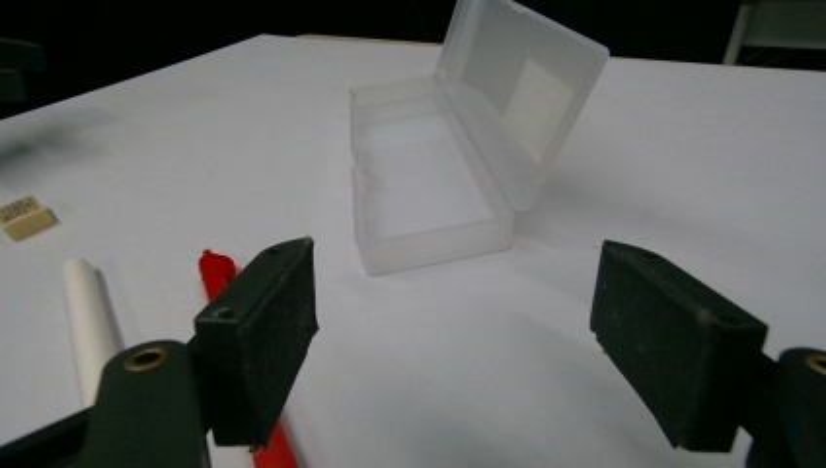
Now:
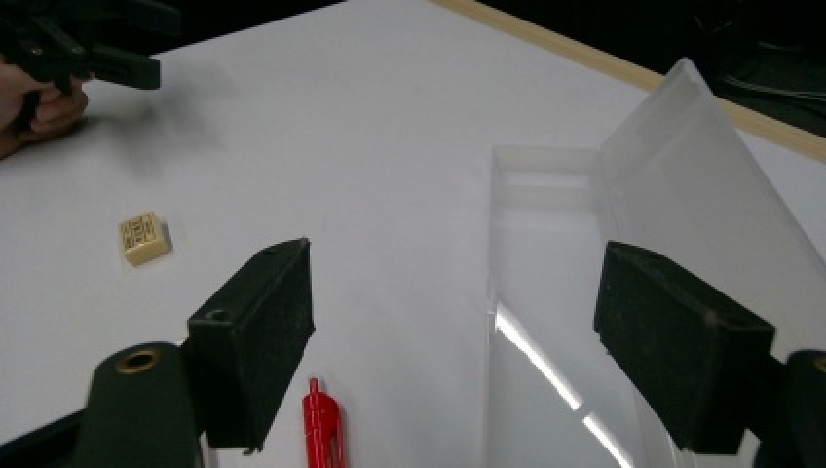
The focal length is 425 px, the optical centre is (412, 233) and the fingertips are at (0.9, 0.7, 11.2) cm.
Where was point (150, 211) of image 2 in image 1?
[30, 195]
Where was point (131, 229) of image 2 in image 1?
[9, 209]
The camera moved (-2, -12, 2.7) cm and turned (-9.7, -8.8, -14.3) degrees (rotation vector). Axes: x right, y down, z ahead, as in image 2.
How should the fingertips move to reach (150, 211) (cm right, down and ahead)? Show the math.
Match in image 1: (30, 195)
Lens distortion: small
Without the rotation = (30, 195) rotated by (9.7, 8.8, 14.3) degrees = (148, 49)
Shift in y = 49 - 211 = -162 px
Pixels from centre = 49 - 233 = -184 px
Depth = (focal length * move down - pixels from centre * move ahead) / shift = (425 * (-12) - (-184) * 2.7) / (-162) = (-5100 - (-496.8)) / (-162) = -4603.2 / (-162) = 28.4 cm
Right of the camera = (x - centre x) * depth / focal length = (150 - 412) * 28.4 / 425 = -17.5 cm
Down from the camera = (y - centre y) * depth / focal length = (211 - 233) * 28.4 / 425 = -1.5 cm
Offset = (right, down, depth) - fingertips = (-17.5, -1.5, 28.4) - (0.9, 0.7, 11.2) = (-18.4, -2.2, 17.2) cm
Would closing now pinch that exact spot? no
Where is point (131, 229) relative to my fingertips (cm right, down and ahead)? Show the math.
Match in image 1: (9, 209)
Lens distortion: small
Without the rotation = (9, 209) rotated by (9.7, 8.8, 14.3) degrees = (129, 59)
Shift in y = 59 - 229 = -170 px
Pixels from centre = 59 - 233 = -174 px
Depth = (focal length * move down - pixels from centre * move ahead) / shift = (425 * (-12) - (-174) * 2.7) / (-170) = (-5100 - (-469.8)) / (-170) = -4630.2 / (-170) = 27.2 cm
Right of the camera ~ -18.2 cm
Down from the camera ~ -0.3 cm
Offset = (right, down, depth) - fingertips = (-18.2, -0.3, 27.2) - (0.9, 0.7, 11.2) = (-19.1, -1.0, 16.0) cm
Would closing now pinch that exact spot? no
